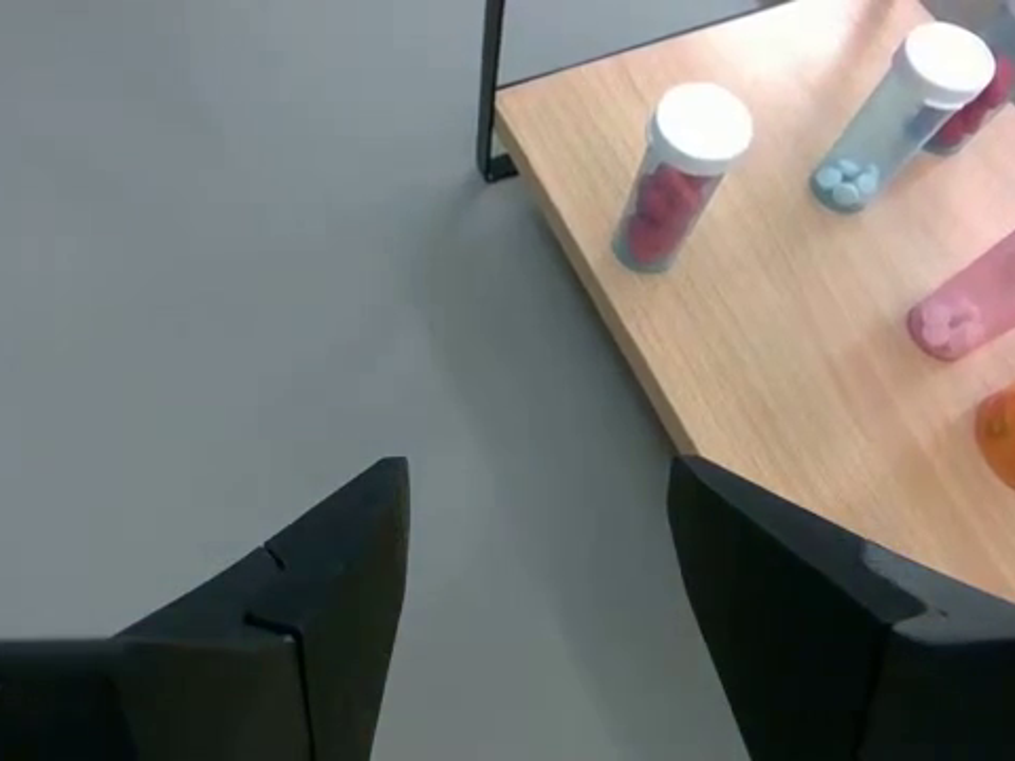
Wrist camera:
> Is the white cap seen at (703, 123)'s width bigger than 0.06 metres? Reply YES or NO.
NO
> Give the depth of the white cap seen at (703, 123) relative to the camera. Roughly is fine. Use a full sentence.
Measured from the camera, the white cap seen at (703, 123) is 0.18 metres away.
